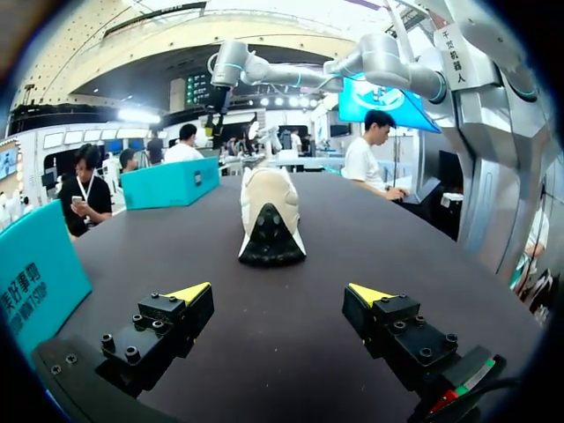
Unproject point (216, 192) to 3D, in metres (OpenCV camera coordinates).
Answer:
(-0.249, -0.091, 0.697)

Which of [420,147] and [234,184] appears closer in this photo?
[234,184]

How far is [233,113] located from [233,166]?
4.802 meters

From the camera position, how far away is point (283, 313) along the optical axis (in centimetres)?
16.7

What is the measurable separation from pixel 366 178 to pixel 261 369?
4.312 feet

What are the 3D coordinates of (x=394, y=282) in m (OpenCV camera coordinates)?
(0.143, 0.083, 0.191)

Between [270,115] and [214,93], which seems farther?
[270,115]

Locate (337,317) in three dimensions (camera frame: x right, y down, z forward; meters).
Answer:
(0.055, 0.099, 0.156)

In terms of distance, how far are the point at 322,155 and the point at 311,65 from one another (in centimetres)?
317.0

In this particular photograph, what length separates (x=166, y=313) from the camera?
0.202 feet

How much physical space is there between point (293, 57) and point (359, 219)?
6255 mm

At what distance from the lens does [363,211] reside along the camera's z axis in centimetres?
44.4

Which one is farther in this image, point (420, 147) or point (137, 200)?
point (420, 147)

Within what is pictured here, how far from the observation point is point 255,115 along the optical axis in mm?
6074

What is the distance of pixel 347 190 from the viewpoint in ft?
2.172

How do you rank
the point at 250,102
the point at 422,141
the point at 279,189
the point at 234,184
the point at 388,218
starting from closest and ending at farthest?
1. the point at 279,189
2. the point at 388,218
3. the point at 234,184
4. the point at 422,141
5. the point at 250,102

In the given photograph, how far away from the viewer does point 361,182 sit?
3.860ft

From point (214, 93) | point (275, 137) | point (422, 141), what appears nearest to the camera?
point (214, 93)

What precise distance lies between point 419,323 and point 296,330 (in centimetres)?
11.7

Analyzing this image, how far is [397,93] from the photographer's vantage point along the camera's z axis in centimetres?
113.9

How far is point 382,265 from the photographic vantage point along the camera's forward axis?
0.227 meters

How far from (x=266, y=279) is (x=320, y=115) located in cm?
689.7

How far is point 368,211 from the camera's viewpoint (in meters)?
0.442
